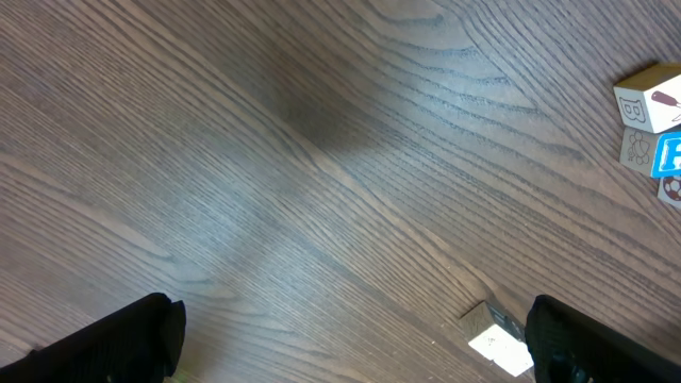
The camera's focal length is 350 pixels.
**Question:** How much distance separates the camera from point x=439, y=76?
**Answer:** 23.7 cm

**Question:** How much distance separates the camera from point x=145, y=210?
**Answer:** 28.8 cm

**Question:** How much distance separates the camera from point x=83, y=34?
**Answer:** 23.7 cm

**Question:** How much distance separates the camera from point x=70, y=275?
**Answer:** 31.9 cm

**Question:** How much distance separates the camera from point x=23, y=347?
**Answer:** 36.0 cm

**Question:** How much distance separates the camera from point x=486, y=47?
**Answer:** 22.8 cm

